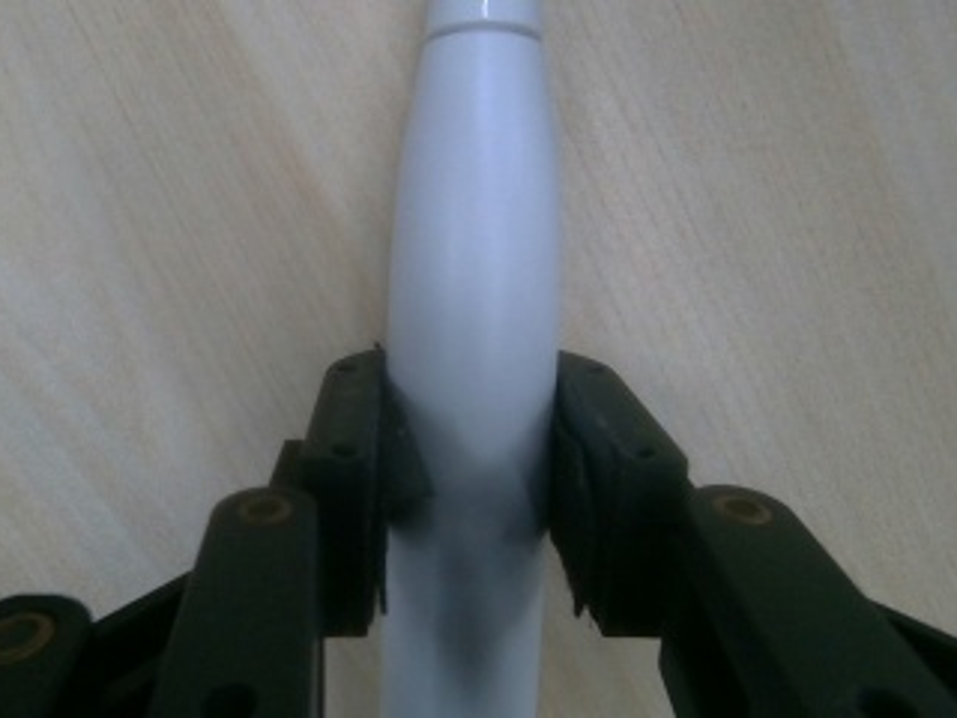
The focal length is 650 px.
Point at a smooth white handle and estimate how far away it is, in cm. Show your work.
Pixel: (471, 336)
Opposite edges: (389, 357), (553, 360)
Size in pixels = sqrt((553 - 389)^2 + (360 - 357)^2) = 164 px
Actual size ≈ 2.1 cm
Depth = focal length * actual size / size in pixels = 650 * 2.1 / 164 = 8.3 cm
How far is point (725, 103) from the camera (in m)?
0.106
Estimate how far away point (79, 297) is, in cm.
11.1
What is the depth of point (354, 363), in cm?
10.9
